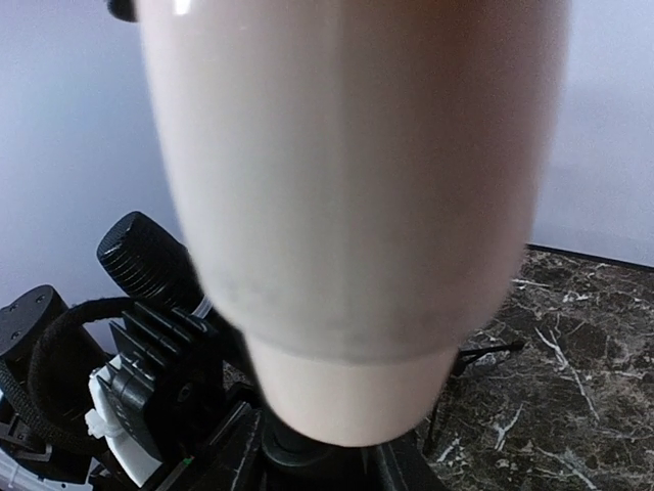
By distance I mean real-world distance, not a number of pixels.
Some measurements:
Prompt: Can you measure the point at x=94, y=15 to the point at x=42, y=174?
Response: The segment joining the point at x=94, y=15 and the point at x=42, y=174 has a length of 26.4 cm.

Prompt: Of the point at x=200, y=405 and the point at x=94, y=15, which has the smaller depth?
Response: When the point at x=200, y=405 and the point at x=94, y=15 are compared by distance to the camera, the closer is the point at x=200, y=405.

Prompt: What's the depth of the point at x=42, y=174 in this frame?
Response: The range from the camera to the point at x=42, y=174 is 40.2 cm.

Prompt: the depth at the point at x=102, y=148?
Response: The distance between the camera and the point at x=102, y=148 comes out to 46.2 cm.

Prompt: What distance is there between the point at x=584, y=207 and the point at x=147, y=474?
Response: The distance separating the point at x=584, y=207 and the point at x=147, y=474 is roughly 63.6 cm.

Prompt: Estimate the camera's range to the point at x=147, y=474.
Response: The point at x=147, y=474 appears at a camera distance of 11.3 cm.

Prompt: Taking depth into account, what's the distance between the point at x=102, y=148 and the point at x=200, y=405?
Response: The distance separating the point at x=102, y=148 and the point at x=200, y=405 is roughly 51.2 cm.

